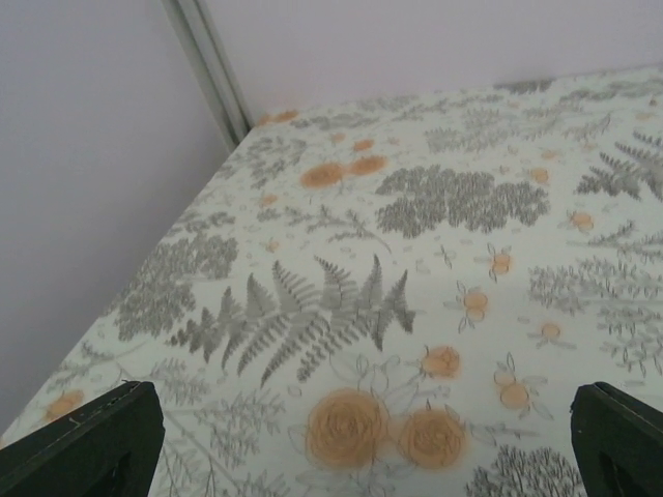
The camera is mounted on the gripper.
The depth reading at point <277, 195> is 392 mm.
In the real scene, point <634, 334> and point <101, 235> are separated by 380 mm, point to point.
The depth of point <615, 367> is 196 mm.
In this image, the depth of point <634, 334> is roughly 206 mm.
